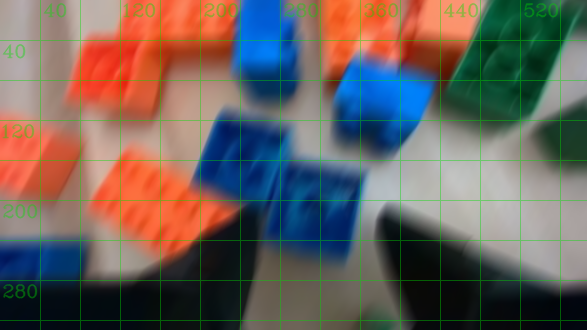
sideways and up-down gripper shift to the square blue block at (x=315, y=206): Left 0.2 centimetres, up 0.0 centimetres
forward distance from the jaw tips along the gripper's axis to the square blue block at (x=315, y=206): 0.8 centimetres
